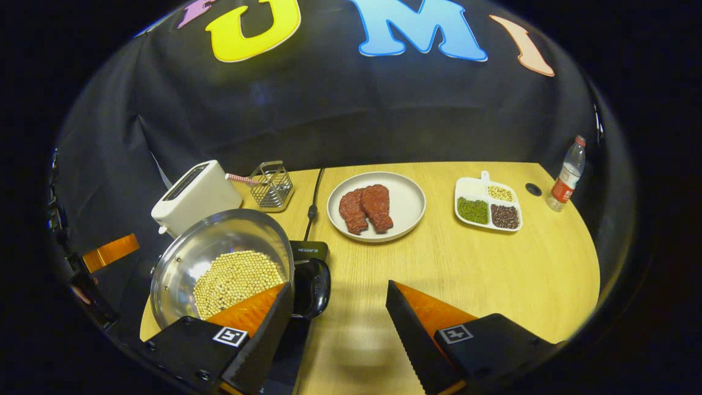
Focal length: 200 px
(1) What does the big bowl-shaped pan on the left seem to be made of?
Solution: Shiny metal, probably stainless steel
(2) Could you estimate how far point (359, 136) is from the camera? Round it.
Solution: 0.52 meters
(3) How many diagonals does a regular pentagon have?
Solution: A regular pentagon has five diagonals.
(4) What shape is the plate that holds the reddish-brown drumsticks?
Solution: The plate is round.
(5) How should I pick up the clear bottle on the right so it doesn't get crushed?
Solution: Grip it gently around the middle and keep it upright as you lift.
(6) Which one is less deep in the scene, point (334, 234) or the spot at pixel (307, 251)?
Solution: The spot at pixel (307, 251)
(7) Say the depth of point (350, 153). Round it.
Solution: 0.56 meters
